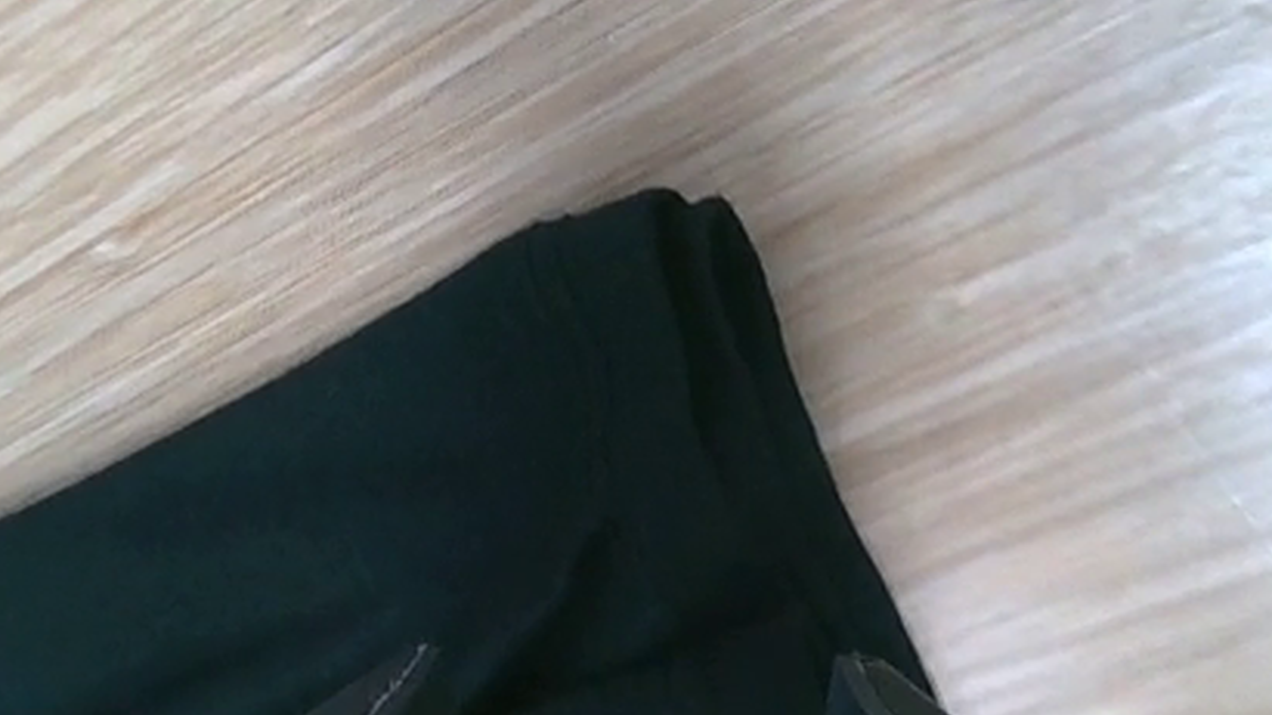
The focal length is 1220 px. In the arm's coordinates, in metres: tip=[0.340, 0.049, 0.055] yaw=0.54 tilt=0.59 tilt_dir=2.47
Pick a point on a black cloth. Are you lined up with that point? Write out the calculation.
Black cloth: pixel (558, 475)
Spot straight below the gripper: (685, 589)
Gap right in the picture ≈ -0.019 m
Gap up in the picture ≈ 0.016 m
Picture right, in the arm's axes = (cos(yaw), sin(yaw)) = (cos(0.54), sin(0.54)) = (0.858, 0.514)
Picture up, in the arm's axes = (-sin(yaw), cos(yaw)) = (-0.514, 0.858)
Move = gap right * picture right + gap up * picture up = -0.019 * (0.858, 0.514) + 0.016 * (-0.514, 0.858) = (-0.025, 0.004) m
Target = tip + move = (0.340, 0.049) + (-0.025, 0.004) = (0.315, 0.053) m
Distance to move = sqrt((-0.025)^2 + 0.004^2) = 0.025 m
Lined up (within 0.02 m)? 0.025 >= 0.02, so no
